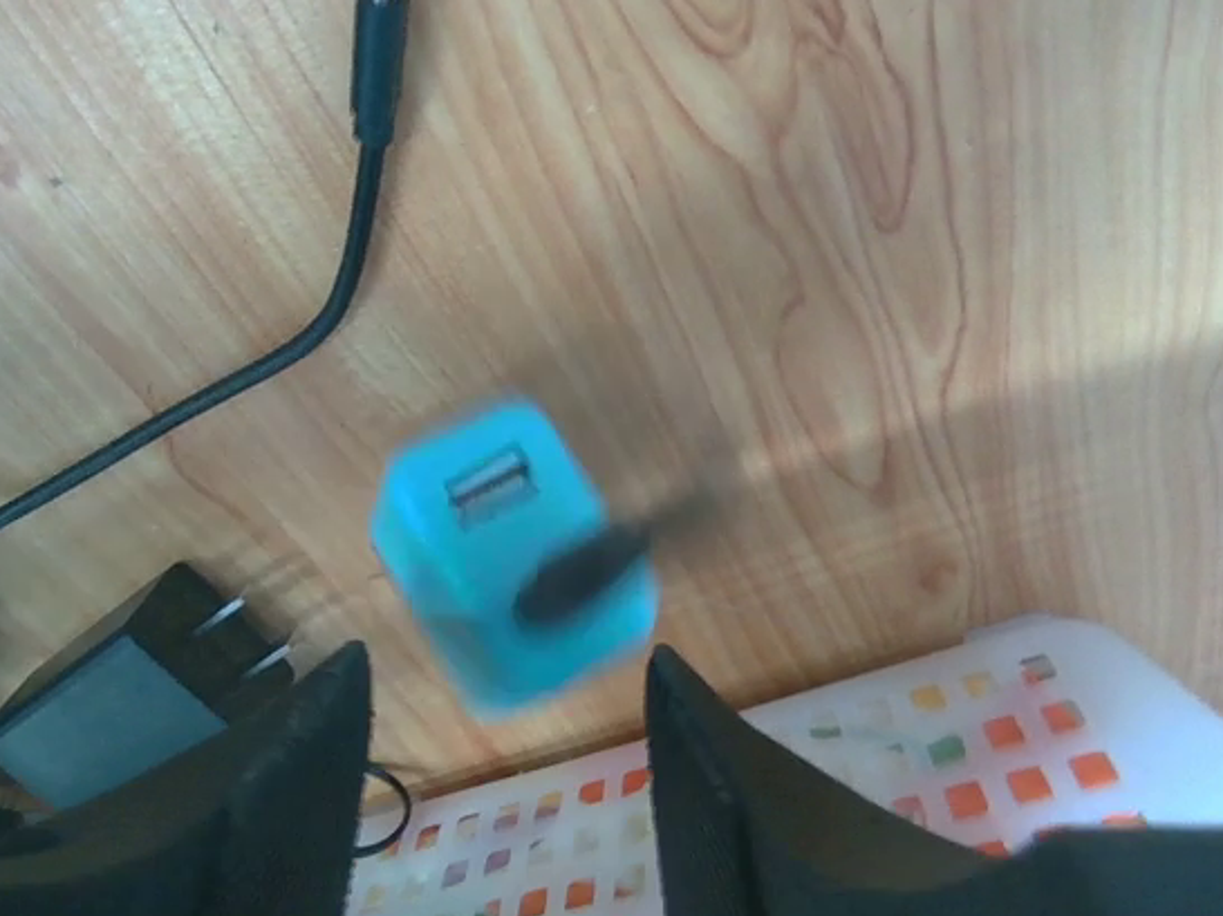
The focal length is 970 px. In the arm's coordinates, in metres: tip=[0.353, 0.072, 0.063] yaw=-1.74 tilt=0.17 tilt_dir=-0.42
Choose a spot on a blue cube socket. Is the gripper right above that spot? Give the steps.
Blue cube socket: pixel (446, 527)
Going straight down, the gripper lands at: (506, 488)
Offset right in the picture ≈ -0.010 m
Offset up in the picture ≈ 0.009 m (measured in the arm's xy plane; from this camera angle, the point appears below the landing spot)
Picture right, in the arm's axes = (cos(yaw), sin(yaw)) = (cos(-1.74), sin(-1.74)) = (-0.168, -0.986)
Picture up, in the arm's axes = (-sin(yaw), cos(yaw)) = (0.986, -0.168)
Move = offset right × picture right + offset up × picture up = -0.010 × (-0.168, -0.986) + 0.009 × (0.986, -0.168) = (0.011, 0.008) m
New position = tip + move = (0.353, 0.072) + (0.011, 0.008) = (0.364, 0.080) m
Distance to move = √(0.011² + 0.008²) = 0.014 m
Lined up (within 0.02 m)? 0.014 < 0.02, so yes
